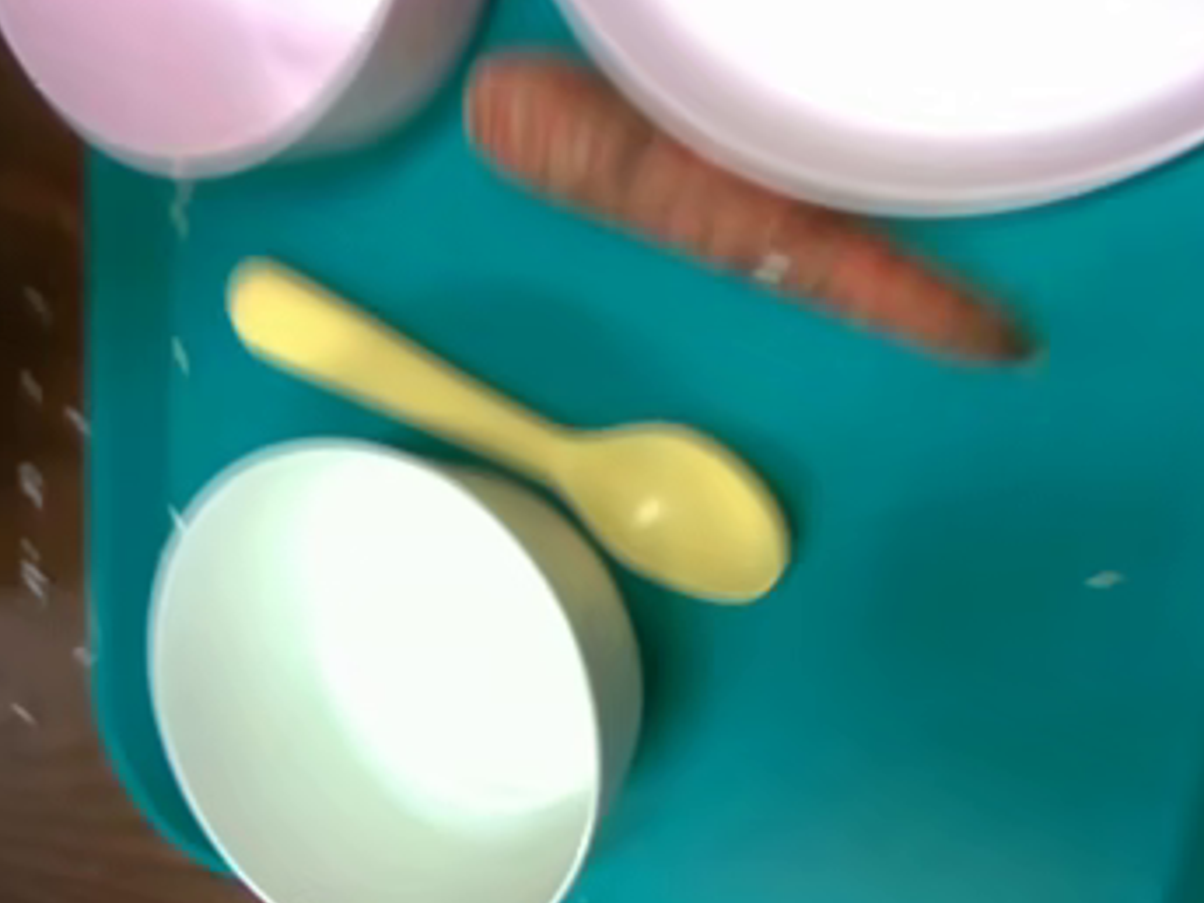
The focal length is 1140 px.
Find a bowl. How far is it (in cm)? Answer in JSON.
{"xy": [211, 75], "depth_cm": 27.0}
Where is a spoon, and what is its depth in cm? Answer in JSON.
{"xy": [670, 502], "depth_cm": 24.8}
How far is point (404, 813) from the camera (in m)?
0.295
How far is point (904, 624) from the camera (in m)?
0.247
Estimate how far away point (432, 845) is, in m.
0.287
